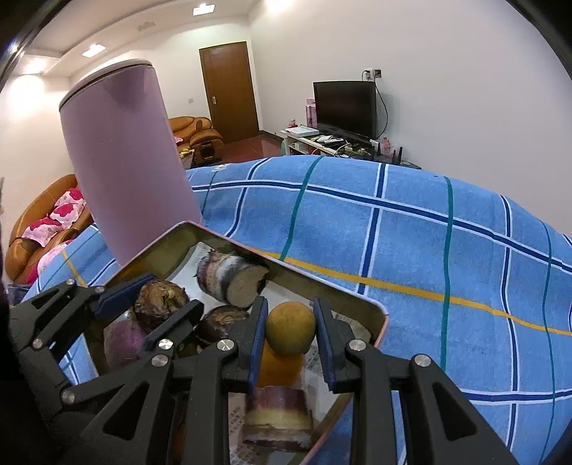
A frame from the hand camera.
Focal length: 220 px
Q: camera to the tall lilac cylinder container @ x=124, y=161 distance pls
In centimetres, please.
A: The depth is 15.1 cm.
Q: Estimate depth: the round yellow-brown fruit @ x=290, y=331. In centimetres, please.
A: Approximately 9.7 cm.
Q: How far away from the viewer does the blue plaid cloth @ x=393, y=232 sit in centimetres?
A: Approximately 18.8 cm.
